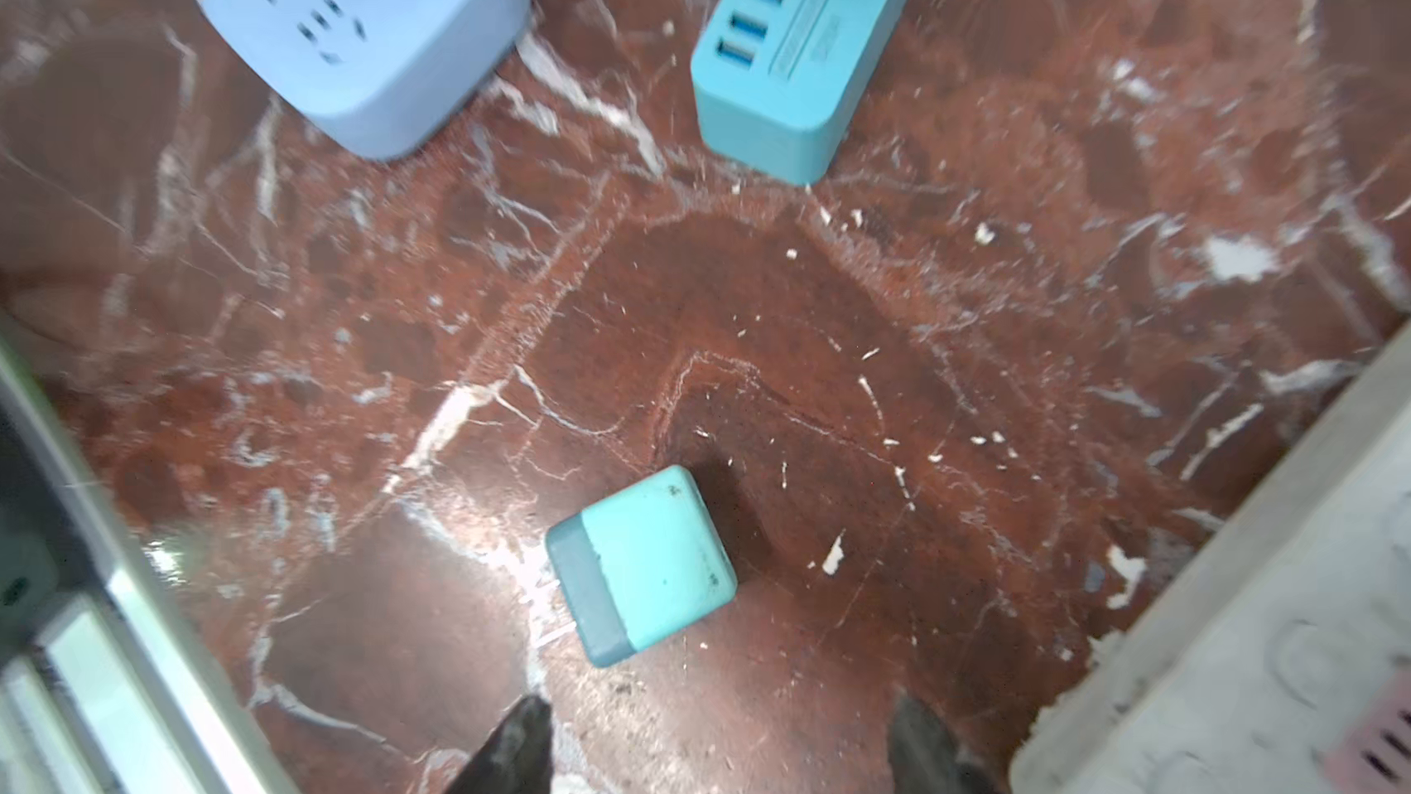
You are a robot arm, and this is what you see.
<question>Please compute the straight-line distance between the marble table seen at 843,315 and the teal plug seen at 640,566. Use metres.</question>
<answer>0.102m</answer>
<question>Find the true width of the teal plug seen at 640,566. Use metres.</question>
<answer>0.048m</answer>
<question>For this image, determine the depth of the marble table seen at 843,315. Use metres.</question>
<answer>0.193m</answer>
